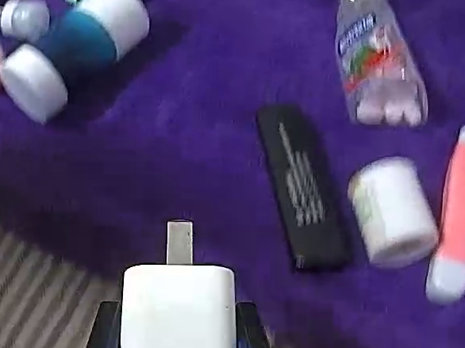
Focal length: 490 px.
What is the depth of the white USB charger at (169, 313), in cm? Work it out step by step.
Actual span ≈ 2.5 cm
Edges: (120, 313), (236, 313)
Span in the image = 236 − 120 = 116 px
Distance = focal length × actual span ÷ span in the image = 490 × 2.5 ÷ 116 = 10.6 cm
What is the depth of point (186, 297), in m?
0.10
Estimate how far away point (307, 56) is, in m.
0.24
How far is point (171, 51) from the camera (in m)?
0.25
